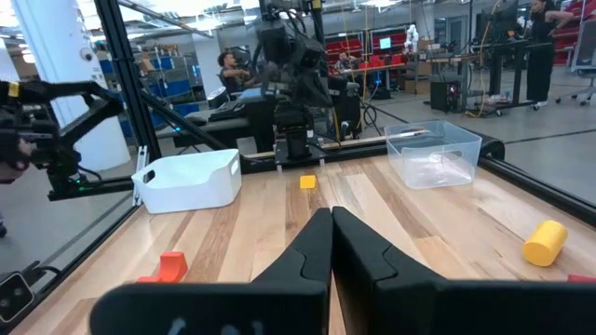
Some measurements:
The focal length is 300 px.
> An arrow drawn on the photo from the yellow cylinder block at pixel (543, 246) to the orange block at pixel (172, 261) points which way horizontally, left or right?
left
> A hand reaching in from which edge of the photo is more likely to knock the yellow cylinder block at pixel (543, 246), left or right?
right
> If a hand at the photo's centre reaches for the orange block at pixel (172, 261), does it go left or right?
left
